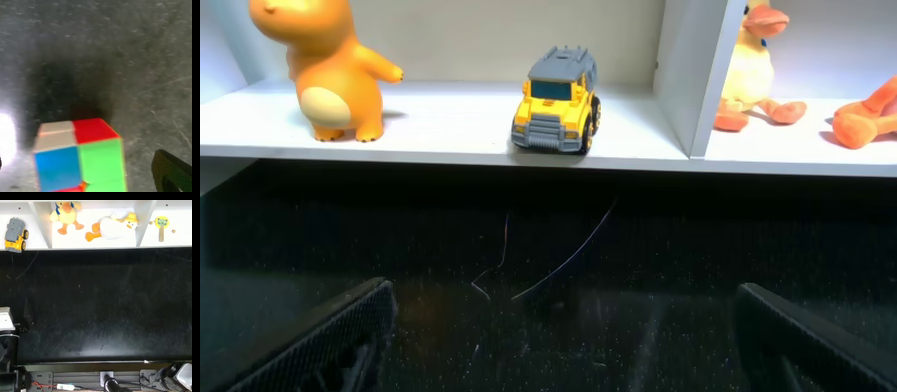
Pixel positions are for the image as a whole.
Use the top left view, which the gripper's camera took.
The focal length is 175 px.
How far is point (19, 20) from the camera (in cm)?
13.8
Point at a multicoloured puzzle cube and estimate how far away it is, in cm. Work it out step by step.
Location: (80, 157)
Edges: (34, 162), (123, 153)
Size in the image = sqrt((123 - 34)^2 + (162 - 153)^2) = 89 px
Real size ≈ 5.4 cm
Depth = focal length * real size / size in the image = 175 * 5.4 / 89 = 10.6 cm
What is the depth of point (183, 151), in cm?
16.9
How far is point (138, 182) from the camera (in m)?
0.17
